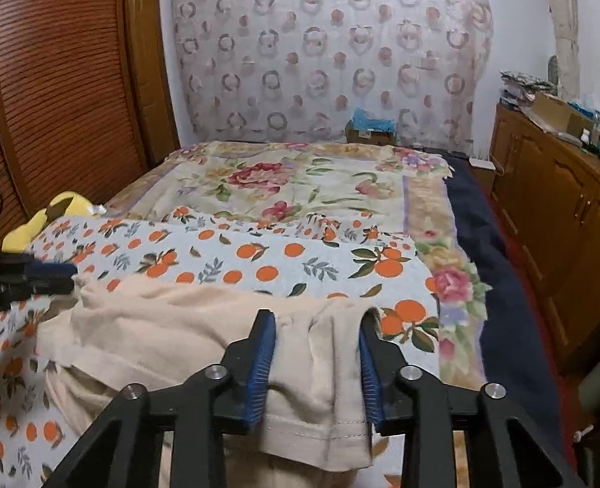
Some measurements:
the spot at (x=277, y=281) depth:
28.3cm
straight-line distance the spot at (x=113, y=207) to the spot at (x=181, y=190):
29.8cm
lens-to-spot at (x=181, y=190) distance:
108.3cm
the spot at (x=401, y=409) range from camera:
6.7cm
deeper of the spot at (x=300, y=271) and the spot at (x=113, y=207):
The spot at (x=113, y=207)
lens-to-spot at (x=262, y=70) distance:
175.7cm
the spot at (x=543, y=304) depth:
98.8cm
